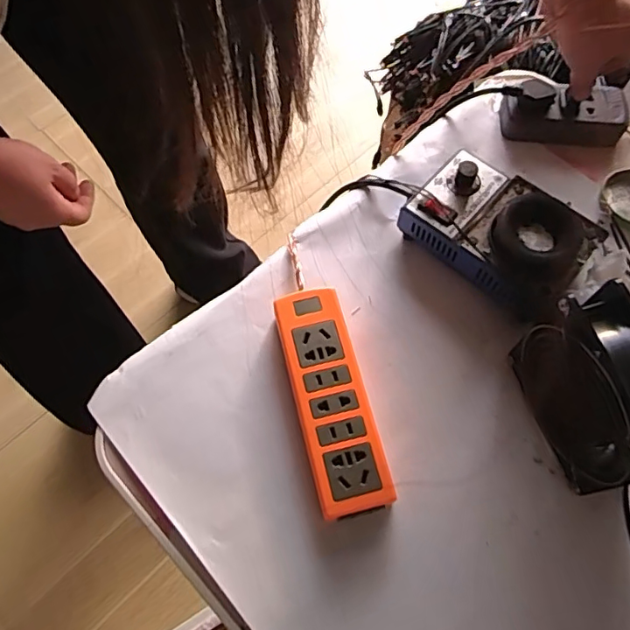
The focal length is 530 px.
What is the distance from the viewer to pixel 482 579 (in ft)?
1.24

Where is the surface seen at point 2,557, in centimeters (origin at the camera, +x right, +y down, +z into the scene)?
(-47.7, 37.0, 80.7)

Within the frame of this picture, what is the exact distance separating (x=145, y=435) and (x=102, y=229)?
27.26 inches

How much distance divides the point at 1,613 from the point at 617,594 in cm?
82.4

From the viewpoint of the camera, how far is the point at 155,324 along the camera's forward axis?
1.02 metres

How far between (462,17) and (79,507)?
0.97 m

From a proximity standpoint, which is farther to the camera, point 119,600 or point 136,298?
point 136,298

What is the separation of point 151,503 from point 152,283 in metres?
0.70

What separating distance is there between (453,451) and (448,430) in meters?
0.02

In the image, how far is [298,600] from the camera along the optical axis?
0.37m

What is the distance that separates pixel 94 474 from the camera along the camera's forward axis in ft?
2.92

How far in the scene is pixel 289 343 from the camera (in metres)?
0.42

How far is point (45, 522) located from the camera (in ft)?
2.76

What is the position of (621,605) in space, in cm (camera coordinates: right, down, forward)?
(21.4, 20.3, 37.0)

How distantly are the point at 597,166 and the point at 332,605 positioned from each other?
1.583 ft

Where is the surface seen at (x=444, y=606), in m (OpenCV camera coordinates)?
(0.090, 0.204, 0.370)

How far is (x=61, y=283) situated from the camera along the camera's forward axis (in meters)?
0.62

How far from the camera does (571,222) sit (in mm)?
444

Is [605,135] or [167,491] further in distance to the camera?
[605,135]

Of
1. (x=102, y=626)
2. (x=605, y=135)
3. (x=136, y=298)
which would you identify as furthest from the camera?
(x=136, y=298)

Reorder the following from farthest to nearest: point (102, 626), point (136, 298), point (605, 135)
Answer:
1. point (136, 298)
2. point (102, 626)
3. point (605, 135)

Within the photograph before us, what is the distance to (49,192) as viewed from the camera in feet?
1.49
